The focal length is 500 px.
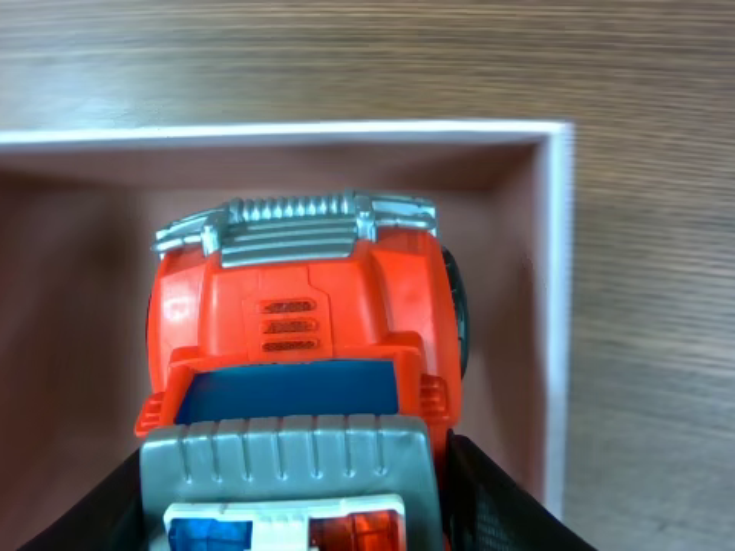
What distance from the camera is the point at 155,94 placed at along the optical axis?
0.209 m

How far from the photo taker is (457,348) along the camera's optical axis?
90 mm

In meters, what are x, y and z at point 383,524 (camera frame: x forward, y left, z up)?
(0.067, -0.002, -0.033)

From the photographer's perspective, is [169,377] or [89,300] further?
[89,300]

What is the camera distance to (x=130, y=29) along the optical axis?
0.685 ft

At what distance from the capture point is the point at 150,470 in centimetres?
6.7

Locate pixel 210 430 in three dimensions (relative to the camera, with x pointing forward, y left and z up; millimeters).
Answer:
(69, 22, -22)

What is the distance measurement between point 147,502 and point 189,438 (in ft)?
0.037

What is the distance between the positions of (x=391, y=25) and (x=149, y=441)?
186 millimetres

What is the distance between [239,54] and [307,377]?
0.174m

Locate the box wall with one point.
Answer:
(198,141)

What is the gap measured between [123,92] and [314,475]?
0.206 m

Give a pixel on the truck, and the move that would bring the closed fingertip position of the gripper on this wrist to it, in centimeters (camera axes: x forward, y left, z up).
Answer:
[296, 320], offset (-1.1, 0.2, 2.7)

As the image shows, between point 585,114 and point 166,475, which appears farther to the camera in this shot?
point 585,114

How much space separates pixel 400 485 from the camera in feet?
0.224

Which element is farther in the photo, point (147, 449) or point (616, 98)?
point (616, 98)

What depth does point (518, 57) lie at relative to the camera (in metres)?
0.197

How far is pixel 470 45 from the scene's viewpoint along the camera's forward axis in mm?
198

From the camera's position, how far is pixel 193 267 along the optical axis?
3.52 inches
